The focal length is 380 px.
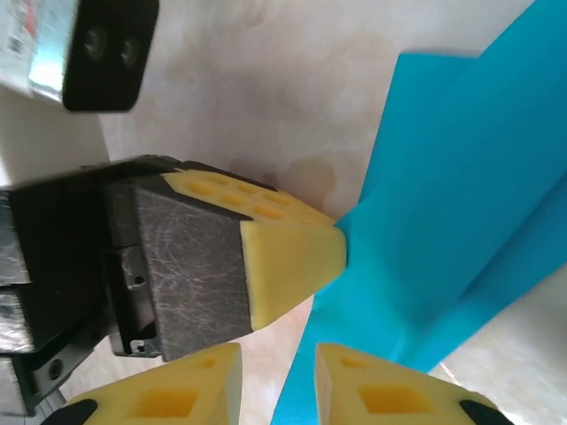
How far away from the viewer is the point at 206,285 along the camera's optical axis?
10.0 centimetres

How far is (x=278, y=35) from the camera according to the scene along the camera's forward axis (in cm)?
15.4

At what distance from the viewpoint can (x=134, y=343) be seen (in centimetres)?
11.9

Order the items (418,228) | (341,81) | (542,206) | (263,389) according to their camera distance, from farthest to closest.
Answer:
(263,389) > (341,81) > (418,228) > (542,206)

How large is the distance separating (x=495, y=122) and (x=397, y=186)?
0.103ft

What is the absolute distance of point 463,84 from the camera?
0.335 feet

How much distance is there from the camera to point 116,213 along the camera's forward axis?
10.8cm

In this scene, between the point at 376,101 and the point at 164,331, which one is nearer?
the point at 164,331

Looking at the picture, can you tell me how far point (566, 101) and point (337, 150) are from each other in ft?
0.22

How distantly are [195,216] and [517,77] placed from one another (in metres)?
0.09

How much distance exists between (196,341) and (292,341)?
65 mm

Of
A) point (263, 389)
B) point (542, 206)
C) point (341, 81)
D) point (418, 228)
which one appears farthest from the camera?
point (263, 389)

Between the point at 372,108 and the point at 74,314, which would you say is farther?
the point at 372,108

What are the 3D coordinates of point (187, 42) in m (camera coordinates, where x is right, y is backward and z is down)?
(-0.051, -0.199, -0.090)

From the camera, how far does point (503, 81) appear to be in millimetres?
96

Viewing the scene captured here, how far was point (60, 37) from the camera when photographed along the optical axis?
3.45 inches

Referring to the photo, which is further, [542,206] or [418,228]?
[418,228]

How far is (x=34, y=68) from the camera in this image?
92mm

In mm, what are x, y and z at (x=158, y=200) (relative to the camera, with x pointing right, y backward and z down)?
(-33, -99, -3)

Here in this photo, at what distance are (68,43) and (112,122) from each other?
7.89 inches

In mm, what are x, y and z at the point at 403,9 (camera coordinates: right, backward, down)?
(37, -117, -63)

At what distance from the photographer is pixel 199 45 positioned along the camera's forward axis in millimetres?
193
